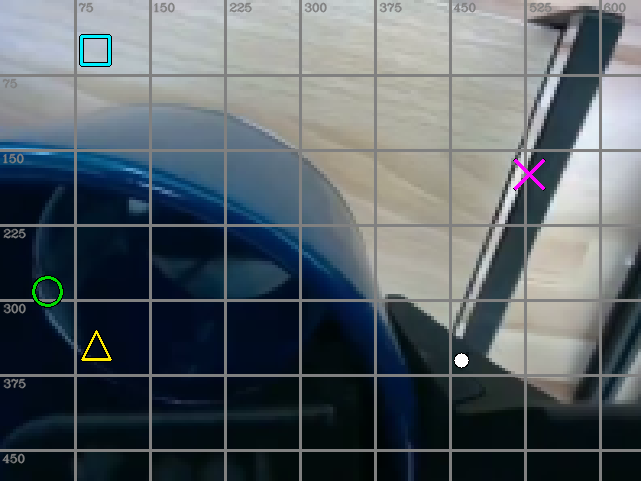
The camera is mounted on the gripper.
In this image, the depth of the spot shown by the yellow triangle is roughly 13.2 cm.
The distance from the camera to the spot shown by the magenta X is 13.2 cm.
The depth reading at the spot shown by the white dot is 7.0 cm.
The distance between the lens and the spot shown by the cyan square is 16.2 cm.
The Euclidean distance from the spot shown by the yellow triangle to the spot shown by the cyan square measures 10.7 cm.
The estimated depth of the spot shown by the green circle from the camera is 12.6 cm.
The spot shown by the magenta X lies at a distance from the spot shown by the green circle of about 14.7 cm.
